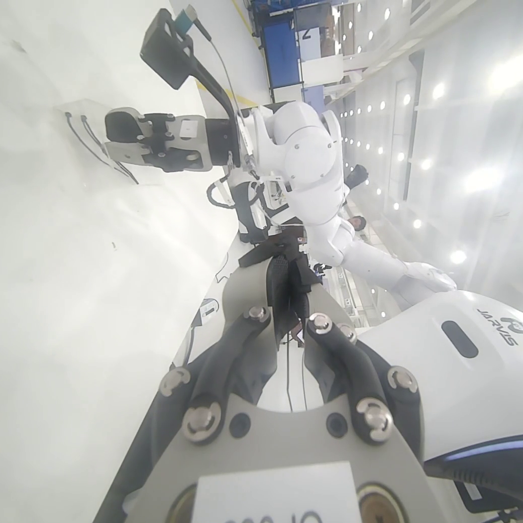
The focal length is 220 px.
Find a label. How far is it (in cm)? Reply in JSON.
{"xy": [274, 500], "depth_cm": 4.8}
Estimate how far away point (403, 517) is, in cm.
4.7
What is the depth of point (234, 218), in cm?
78.0
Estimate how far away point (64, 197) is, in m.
0.252
